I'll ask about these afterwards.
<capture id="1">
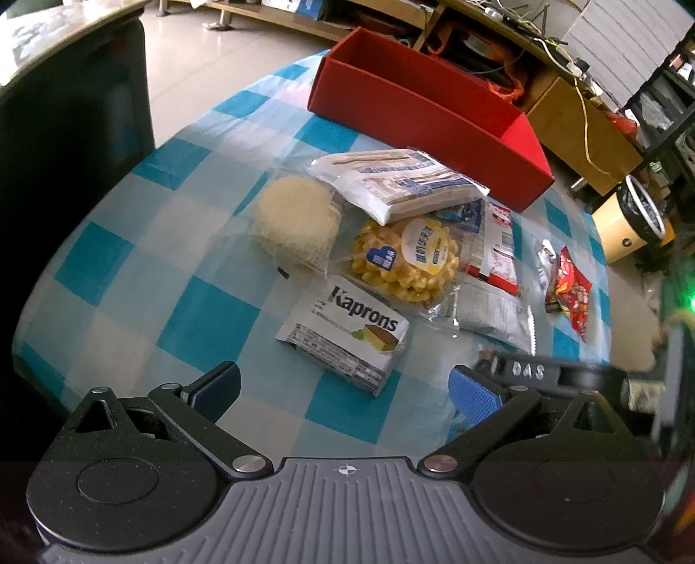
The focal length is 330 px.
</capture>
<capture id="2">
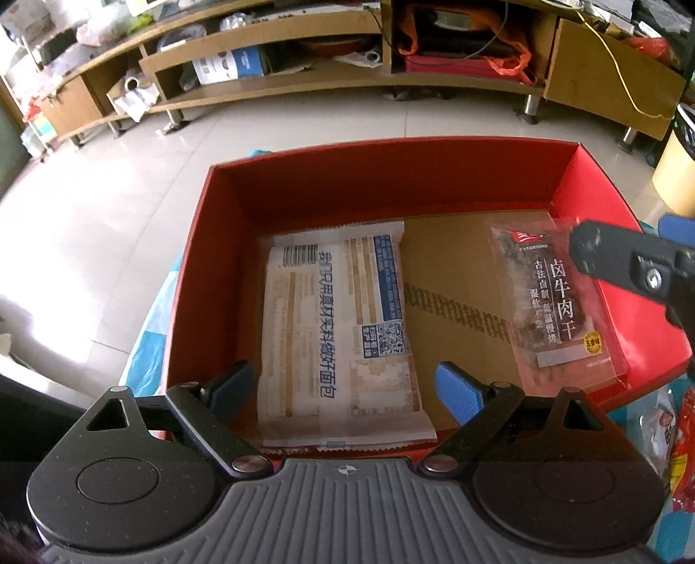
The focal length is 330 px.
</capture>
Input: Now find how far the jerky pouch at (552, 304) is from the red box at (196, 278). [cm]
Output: 21.9
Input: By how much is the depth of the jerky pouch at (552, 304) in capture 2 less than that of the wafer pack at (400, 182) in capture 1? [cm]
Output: 4.8
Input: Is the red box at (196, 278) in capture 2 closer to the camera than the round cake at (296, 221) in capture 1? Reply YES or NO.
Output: YES.
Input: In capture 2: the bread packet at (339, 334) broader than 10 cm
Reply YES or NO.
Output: NO.
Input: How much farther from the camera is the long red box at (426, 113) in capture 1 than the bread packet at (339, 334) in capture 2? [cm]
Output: 10.2
